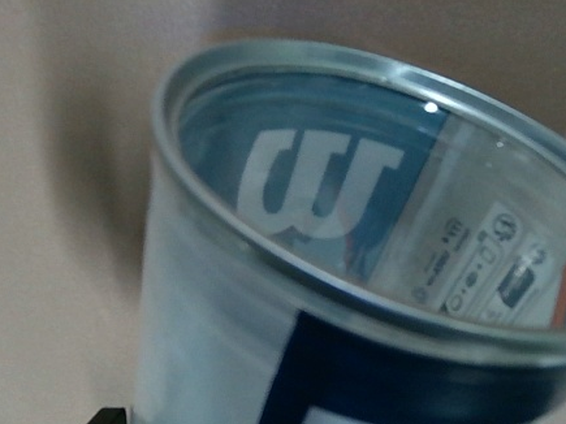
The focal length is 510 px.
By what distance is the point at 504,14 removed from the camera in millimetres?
97

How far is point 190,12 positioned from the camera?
107 millimetres

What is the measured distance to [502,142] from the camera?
11.2cm

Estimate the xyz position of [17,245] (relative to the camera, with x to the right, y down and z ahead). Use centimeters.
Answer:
(-7.5, 1.0, 14.6)

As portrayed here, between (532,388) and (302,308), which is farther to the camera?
(532,388)

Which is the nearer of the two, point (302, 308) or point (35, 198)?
point (302, 308)

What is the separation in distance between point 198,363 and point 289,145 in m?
0.053

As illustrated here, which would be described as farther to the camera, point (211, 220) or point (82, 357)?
point (82, 357)

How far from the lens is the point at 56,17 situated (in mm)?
111

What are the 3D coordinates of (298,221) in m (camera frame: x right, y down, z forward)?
(0.004, 0.003, 0.125)

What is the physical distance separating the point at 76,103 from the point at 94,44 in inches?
0.61

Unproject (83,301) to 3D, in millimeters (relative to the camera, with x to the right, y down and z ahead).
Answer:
(-61, 27, 155)

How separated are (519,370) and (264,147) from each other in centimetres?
7.3

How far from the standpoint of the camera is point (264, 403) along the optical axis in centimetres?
8.4

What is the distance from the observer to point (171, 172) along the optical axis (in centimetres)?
9.2

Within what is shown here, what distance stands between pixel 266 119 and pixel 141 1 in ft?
0.113

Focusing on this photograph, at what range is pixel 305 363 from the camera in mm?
80

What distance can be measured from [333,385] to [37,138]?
9.5cm

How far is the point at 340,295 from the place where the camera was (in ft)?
0.258

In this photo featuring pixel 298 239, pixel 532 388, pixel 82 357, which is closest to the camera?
pixel 532 388

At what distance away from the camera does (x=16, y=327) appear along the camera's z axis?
0.166 metres

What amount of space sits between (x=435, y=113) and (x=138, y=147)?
7.0cm

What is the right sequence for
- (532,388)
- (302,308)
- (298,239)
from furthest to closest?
(298,239) → (532,388) → (302,308)
